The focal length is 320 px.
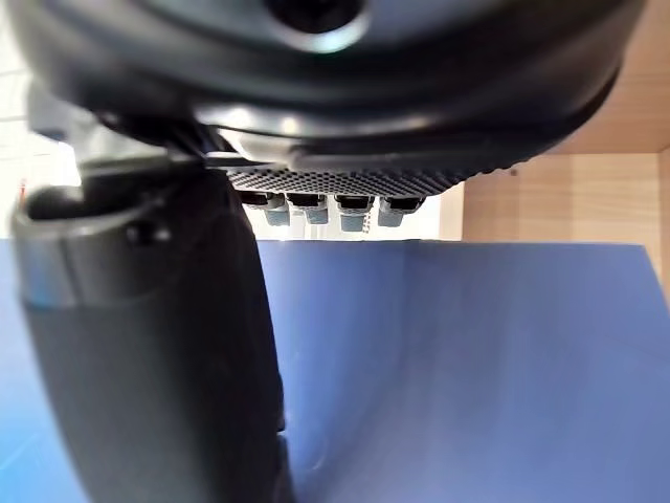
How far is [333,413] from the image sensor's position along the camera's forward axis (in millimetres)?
98

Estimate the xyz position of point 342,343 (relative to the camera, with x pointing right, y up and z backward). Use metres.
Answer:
(0.001, -0.029, -0.104)

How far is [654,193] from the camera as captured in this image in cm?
50.2

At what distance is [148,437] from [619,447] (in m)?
0.146

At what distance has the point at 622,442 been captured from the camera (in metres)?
0.109

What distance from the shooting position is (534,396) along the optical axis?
0.284 feet

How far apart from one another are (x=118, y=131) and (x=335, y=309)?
0.240ft

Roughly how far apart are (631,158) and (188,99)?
0.698 m

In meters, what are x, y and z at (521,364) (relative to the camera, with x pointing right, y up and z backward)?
(0.052, -0.031, -0.090)

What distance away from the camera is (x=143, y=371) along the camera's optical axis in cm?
5.0

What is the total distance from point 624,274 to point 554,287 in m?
0.027

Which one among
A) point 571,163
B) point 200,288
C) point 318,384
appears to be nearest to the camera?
point 200,288

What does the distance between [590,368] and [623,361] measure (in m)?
0.019

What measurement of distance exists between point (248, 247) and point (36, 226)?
0.035m

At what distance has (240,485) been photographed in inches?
2.57

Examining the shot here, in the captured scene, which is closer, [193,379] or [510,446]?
[193,379]

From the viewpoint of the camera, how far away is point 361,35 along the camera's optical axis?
3.8 cm

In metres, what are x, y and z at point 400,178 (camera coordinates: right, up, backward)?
(0.014, 0.018, -0.074)

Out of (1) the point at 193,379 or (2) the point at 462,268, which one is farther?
(2) the point at 462,268

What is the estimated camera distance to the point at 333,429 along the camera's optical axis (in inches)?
3.75

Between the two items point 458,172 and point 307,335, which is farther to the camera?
point 307,335

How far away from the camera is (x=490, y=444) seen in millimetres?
85

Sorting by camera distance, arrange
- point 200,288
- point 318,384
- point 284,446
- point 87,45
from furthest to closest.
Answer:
point 318,384 → point 284,446 → point 200,288 → point 87,45
